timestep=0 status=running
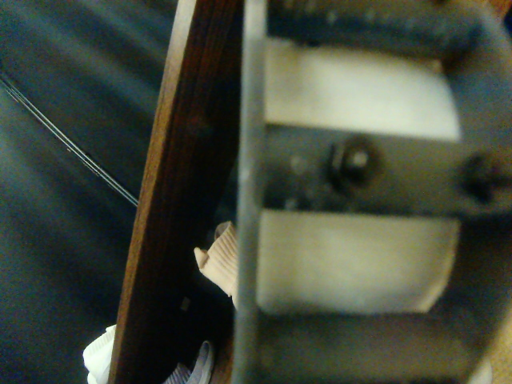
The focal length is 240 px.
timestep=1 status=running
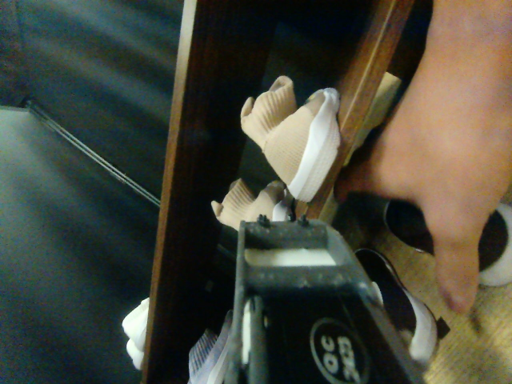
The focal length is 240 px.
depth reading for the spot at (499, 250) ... 13.2 centimeters
